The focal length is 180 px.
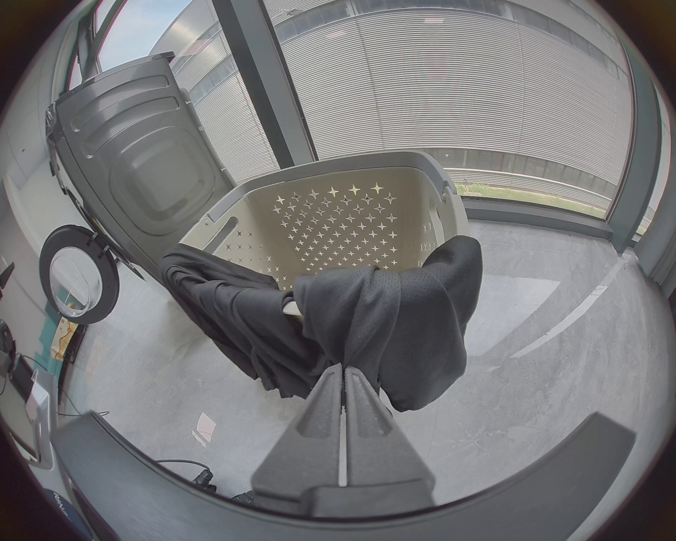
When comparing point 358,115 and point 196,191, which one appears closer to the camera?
point 196,191

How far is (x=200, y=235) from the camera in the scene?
0.281 metres

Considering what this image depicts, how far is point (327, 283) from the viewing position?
0.103 meters

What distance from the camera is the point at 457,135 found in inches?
18.05

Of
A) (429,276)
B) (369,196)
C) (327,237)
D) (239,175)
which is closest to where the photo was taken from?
(429,276)

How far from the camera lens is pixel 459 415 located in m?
0.266

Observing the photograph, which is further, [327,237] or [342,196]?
[327,237]

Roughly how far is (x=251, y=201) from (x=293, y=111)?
43.4cm

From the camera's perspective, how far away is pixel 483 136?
42.3cm

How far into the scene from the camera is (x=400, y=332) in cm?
9.8

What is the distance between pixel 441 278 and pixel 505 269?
1.867 feet

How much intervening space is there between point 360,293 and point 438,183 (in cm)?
16.2

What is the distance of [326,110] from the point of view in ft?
1.710

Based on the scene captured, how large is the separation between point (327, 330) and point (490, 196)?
32.94 inches

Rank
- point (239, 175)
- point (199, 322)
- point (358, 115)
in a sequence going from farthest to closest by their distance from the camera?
1. point (239, 175)
2. point (358, 115)
3. point (199, 322)

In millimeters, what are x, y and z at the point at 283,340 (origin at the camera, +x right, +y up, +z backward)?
(-54, -69, -171)

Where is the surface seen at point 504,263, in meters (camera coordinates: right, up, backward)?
(0.518, 0.022, -0.448)

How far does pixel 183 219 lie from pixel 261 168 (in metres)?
0.506

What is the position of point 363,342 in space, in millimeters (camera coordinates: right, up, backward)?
(13, -37, -91)

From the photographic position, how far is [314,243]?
1.453 feet

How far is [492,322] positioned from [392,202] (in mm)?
385

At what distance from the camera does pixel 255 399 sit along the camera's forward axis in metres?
0.389

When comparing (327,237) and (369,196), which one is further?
(327,237)
